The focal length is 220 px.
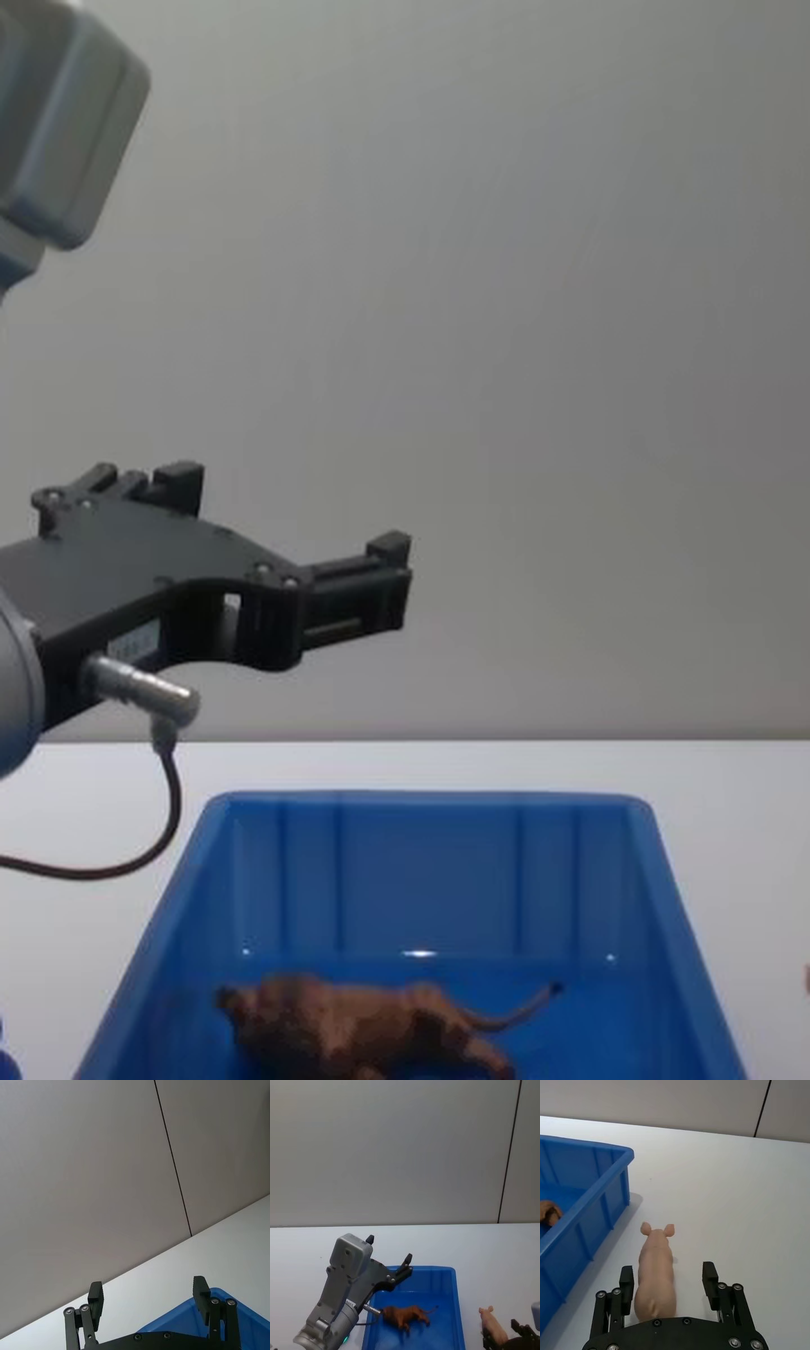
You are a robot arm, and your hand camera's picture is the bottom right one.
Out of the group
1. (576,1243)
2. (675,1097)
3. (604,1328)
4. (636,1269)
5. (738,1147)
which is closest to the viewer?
(604,1328)

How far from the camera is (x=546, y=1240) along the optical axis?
15.0 cm

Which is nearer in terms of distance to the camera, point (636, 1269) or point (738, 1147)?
point (636, 1269)

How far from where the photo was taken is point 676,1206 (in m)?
0.304

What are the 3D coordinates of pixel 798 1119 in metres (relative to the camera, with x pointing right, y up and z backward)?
(0.249, 0.192, -0.458)

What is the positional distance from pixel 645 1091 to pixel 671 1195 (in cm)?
28.9

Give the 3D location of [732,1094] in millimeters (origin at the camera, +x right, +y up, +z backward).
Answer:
(114, 242, -448)

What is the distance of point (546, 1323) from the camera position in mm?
174

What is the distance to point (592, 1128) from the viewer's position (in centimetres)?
49.0

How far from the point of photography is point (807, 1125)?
1.518 ft

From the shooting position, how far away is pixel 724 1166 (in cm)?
38.9

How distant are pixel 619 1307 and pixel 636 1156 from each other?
0.320 metres

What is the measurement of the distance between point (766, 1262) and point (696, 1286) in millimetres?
83

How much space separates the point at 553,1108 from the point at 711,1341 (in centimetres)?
62.9

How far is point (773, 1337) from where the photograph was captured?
183 mm

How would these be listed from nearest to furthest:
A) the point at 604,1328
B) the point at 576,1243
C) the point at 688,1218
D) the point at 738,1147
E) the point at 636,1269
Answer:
1. the point at 604,1328
2. the point at 576,1243
3. the point at 636,1269
4. the point at 688,1218
5. the point at 738,1147

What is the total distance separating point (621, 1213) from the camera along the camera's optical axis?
28.5 centimetres

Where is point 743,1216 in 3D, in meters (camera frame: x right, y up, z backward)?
(0.089, -0.002, -0.294)

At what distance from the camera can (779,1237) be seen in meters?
0.268

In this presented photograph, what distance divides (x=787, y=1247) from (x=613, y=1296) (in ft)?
0.666

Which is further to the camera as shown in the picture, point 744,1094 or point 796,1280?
point 744,1094

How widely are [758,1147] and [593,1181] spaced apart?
32.5cm

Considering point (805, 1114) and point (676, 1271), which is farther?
point (805, 1114)
